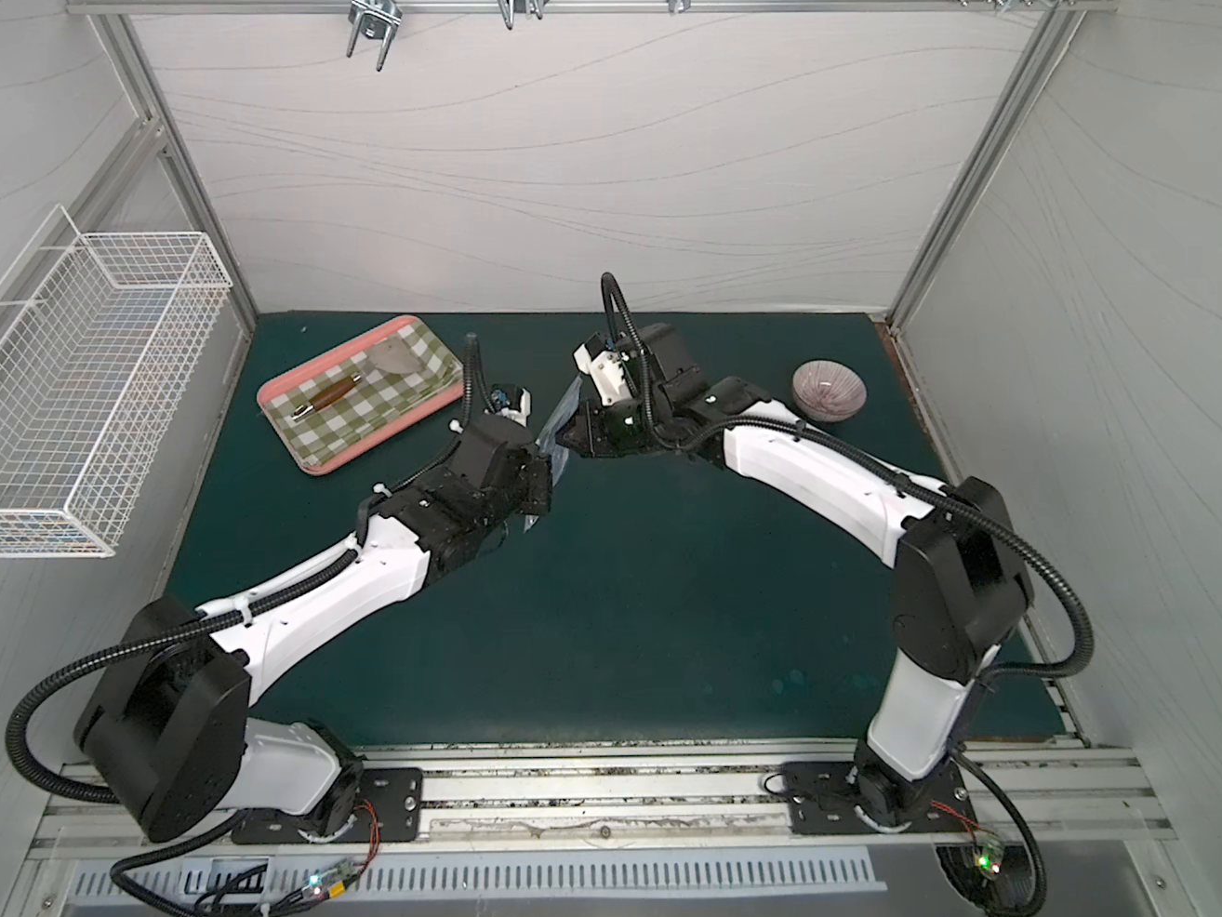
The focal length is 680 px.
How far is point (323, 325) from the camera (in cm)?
121.8
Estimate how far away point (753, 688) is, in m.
0.838
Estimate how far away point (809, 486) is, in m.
0.562
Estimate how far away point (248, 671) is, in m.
0.427
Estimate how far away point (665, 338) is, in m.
0.686
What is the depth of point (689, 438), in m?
0.635
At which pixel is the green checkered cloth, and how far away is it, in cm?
(378, 384), 113.2 cm
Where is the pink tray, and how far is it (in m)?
(327, 410), 1.092 m
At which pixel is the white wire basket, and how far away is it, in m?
(99, 338), 0.770 m
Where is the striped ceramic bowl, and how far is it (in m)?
(827, 391), 1.116 m
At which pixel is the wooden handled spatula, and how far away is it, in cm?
(391, 353), 115.7 cm
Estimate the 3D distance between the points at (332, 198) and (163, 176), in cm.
23.6
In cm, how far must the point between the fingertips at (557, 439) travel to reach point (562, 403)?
4.9
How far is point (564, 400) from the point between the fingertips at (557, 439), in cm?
5.2
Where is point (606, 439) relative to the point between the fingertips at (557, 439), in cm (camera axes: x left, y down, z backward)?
-5.5, -0.8, 9.4
